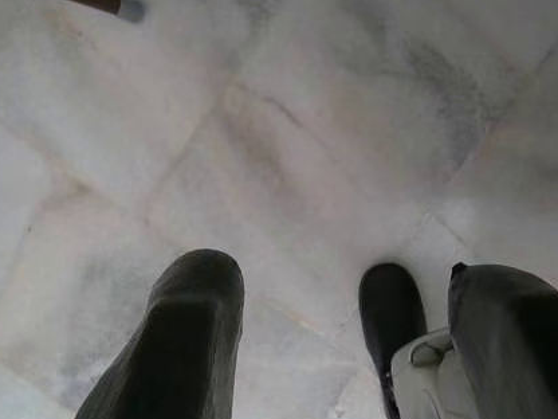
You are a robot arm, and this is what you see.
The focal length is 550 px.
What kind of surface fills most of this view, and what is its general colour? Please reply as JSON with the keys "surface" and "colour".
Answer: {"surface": "tiled floor with a marble-like look", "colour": "pale grey-white"}
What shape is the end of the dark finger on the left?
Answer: Its end is rounded.
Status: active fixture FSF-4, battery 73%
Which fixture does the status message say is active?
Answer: Fixture FSF-4
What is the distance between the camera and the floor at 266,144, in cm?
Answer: about 67.2 cm
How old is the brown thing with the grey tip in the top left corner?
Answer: I can't tell its age from the photo.
